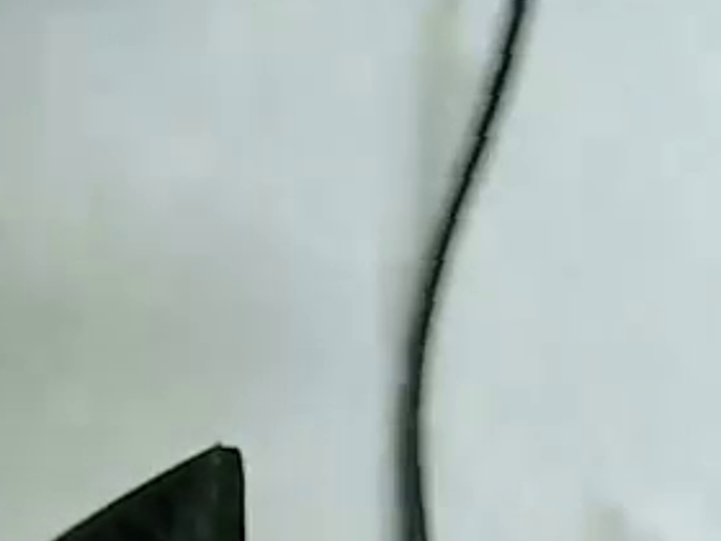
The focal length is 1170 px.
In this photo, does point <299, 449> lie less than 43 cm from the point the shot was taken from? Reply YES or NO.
YES
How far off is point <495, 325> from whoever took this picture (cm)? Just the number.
21.5
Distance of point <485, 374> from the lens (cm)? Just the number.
21.6
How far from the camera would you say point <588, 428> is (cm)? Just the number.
21.6
